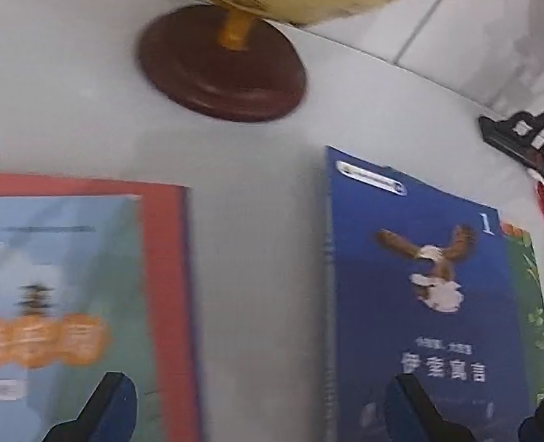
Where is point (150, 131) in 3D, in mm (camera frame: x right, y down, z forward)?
(-77, -58, 277)

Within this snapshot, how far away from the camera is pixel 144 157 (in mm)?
264

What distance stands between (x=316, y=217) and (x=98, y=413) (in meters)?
0.216

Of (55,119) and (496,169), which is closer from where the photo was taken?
(55,119)

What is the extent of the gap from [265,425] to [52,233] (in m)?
0.132

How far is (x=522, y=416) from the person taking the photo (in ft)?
0.823

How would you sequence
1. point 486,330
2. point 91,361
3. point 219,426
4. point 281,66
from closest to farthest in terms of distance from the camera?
point 91,361 < point 219,426 < point 486,330 < point 281,66

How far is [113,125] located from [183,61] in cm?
7.2

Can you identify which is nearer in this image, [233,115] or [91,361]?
[91,361]

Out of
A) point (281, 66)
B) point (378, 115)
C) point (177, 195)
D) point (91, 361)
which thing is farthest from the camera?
point (378, 115)

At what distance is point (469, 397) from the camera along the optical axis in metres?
0.243

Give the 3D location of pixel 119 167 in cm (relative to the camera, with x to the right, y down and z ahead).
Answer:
(-8.9, -3.3, 25.3)

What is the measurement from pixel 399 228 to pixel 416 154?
10.9 centimetres

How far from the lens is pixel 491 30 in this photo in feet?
1.364

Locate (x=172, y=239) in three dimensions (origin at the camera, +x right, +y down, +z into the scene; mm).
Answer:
(-44, 8, 197)

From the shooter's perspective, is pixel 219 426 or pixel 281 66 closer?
pixel 219 426

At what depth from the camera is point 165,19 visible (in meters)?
0.322

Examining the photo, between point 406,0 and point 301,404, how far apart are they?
0.383m

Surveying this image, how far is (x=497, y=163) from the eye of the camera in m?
0.432

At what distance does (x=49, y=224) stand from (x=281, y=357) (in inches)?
5.16

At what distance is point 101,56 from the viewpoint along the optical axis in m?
0.302

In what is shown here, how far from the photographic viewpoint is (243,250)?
0.253 meters

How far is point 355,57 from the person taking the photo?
43.1 centimetres
